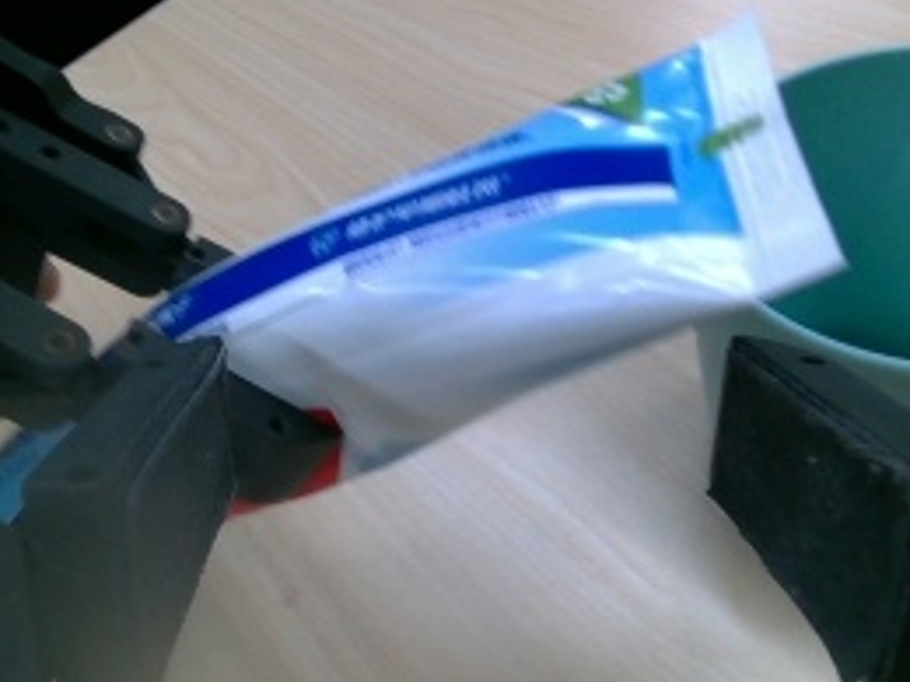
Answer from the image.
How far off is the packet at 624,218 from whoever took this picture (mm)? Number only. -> 95
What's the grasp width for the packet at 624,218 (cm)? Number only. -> 3.4
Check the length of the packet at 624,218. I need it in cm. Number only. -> 8.2
